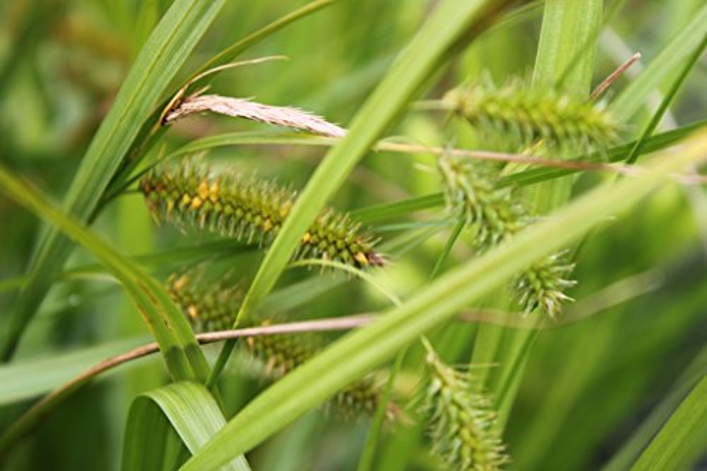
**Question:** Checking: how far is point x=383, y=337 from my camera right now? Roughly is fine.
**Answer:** 199 millimetres from the camera.

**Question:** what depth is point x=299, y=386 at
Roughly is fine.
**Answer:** The depth is 207 millimetres.

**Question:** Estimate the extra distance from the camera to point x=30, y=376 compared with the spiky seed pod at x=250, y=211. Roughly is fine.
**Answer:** Something like 53 millimetres.

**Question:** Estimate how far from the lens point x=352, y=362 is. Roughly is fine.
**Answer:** Its depth is about 201 millimetres.

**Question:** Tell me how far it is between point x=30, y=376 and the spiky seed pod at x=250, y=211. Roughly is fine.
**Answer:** Best guess: 76 millimetres.

